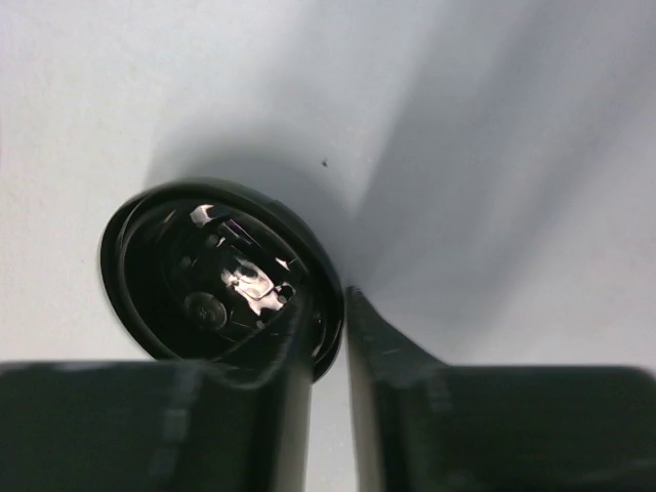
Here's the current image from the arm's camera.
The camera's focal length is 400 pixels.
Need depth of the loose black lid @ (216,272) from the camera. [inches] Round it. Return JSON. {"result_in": 6}
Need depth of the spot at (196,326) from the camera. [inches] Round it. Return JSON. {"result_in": 6}
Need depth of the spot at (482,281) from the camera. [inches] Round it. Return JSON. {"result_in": 5}
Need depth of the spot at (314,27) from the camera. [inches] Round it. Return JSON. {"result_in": 5}
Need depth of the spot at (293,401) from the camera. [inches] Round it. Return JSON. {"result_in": 3}
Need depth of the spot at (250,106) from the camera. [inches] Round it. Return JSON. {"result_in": 5}
